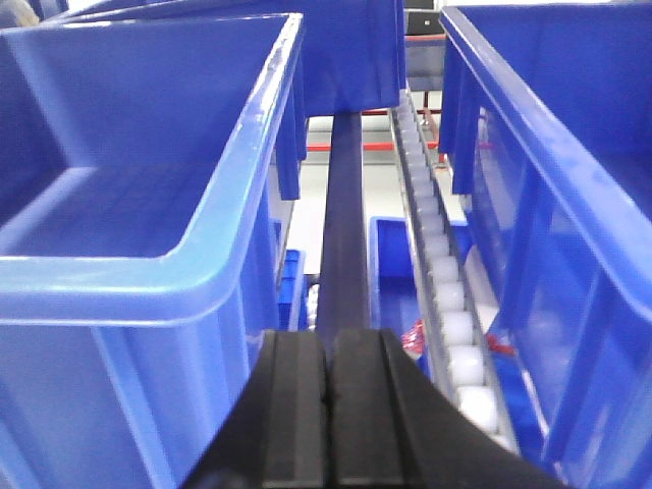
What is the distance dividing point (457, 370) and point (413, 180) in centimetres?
28.0

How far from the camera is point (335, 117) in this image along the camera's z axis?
0.688 meters

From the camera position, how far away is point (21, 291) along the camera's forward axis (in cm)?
14.8

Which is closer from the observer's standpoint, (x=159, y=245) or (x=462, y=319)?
(x=462, y=319)

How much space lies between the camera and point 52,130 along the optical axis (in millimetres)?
603

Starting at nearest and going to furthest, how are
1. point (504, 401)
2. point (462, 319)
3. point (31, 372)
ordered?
point (31, 372) → point (504, 401) → point (462, 319)

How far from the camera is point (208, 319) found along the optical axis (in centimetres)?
17.0

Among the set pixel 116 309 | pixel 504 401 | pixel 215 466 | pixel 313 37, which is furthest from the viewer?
pixel 313 37

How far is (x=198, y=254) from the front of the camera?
160 millimetres

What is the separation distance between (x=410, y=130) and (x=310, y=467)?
2.078 ft

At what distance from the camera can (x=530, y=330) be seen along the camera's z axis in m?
0.326

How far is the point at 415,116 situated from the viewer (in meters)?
0.707

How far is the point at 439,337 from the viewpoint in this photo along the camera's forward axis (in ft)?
1.283

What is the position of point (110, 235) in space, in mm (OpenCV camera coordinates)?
(-209, 8, 494)

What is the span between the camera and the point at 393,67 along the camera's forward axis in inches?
25.56

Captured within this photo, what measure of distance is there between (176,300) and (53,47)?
0.530 m

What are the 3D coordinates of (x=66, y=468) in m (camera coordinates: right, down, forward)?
(-0.110, 0.103, 0.217)

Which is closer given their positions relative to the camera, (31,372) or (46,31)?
(31,372)

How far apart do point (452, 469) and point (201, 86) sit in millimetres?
561

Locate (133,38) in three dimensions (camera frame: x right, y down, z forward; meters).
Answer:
(-0.206, -0.204, 0.548)

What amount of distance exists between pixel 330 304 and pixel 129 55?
37.5 centimetres

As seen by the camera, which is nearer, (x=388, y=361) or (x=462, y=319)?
(x=388, y=361)

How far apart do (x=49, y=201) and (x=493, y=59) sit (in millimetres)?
475
